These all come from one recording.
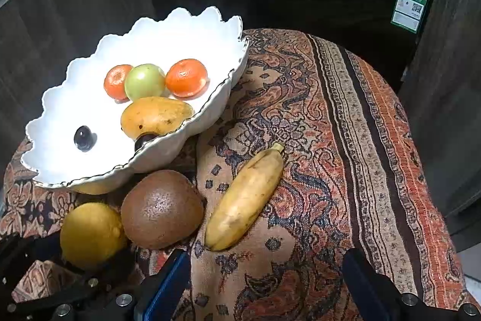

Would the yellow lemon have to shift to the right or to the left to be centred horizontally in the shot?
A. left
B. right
B. right
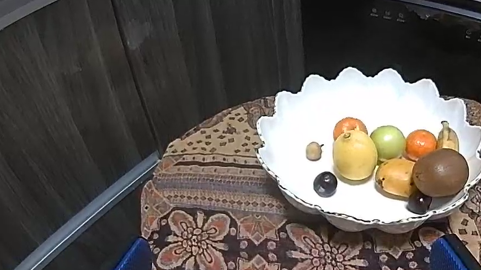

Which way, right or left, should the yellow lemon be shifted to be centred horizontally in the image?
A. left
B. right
A. left
